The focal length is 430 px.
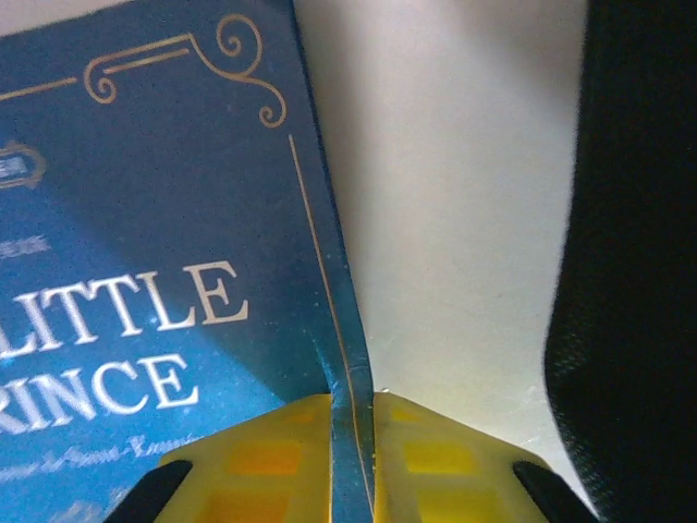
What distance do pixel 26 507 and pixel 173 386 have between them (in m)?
0.07

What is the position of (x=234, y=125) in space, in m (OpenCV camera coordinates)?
(-0.019, -0.024, 0.075)

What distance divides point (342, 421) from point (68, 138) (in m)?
0.08

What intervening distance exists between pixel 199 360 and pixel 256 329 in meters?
0.02

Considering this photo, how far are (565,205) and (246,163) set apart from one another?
57 mm

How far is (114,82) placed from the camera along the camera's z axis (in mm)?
81

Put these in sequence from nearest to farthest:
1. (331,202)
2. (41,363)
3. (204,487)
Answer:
(204,487), (331,202), (41,363)

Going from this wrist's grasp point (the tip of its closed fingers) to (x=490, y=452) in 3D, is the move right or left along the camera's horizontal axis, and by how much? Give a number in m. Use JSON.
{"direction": "right", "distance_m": 0.021}

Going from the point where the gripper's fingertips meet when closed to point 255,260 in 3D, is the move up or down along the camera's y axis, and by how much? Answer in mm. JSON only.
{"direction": "up", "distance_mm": 34}

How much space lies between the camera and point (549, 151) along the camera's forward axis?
7.1cm

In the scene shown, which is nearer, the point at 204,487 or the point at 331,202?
the point at 204,487

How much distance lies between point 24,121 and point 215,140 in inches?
1.67

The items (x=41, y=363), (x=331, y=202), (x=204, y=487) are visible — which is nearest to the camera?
(x=204, y=487)

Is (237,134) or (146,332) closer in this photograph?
(237,134)

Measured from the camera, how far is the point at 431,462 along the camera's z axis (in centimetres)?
7.2

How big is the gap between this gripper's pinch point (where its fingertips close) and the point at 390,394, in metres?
0.01

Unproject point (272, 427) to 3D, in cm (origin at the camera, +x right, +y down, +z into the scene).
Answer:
(-1.3, 2.9, 7.4)

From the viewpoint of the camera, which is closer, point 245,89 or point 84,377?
point 245,89

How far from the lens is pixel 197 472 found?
0.200 ft

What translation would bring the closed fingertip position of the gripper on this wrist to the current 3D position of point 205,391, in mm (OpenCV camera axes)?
(-33, -5, 1)

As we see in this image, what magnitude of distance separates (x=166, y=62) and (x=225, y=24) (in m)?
0.01

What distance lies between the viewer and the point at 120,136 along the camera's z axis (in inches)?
3.31

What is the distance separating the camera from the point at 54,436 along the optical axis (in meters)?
0.11

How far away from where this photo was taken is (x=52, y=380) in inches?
4.09

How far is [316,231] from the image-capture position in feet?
0.26

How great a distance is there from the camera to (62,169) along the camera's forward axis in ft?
0.29

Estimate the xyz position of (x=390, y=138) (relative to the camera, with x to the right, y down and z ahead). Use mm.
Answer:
(8, -22, 77)
